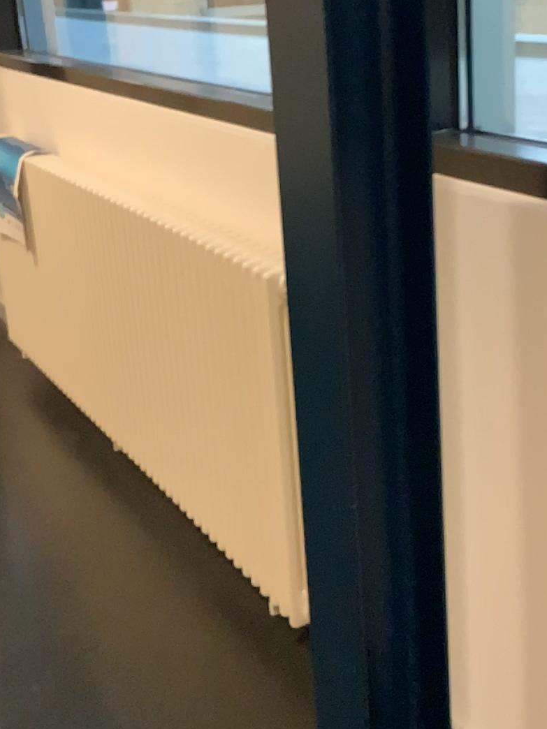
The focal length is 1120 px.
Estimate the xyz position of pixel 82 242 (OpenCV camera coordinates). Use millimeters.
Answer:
(-532, -341, 3150)

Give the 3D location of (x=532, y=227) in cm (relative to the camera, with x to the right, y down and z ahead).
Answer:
(36, -19, 152)

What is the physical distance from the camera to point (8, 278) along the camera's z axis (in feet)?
13.4

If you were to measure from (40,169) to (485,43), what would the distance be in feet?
6.65

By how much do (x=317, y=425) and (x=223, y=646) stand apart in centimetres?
96

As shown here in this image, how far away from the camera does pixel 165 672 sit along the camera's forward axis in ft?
7.67

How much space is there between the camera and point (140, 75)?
114 inches

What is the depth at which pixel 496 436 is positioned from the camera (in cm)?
174

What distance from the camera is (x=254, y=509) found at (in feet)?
7.84

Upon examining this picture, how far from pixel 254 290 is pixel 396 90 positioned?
0.75 metres

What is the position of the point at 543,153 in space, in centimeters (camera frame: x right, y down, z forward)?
(39, -31, 159)

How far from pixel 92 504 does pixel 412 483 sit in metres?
1.57

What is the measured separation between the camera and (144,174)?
2.81 metres

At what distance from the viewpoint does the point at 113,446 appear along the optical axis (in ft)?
11.0

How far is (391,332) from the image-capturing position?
5.13ft

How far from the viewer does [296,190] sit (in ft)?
4.69
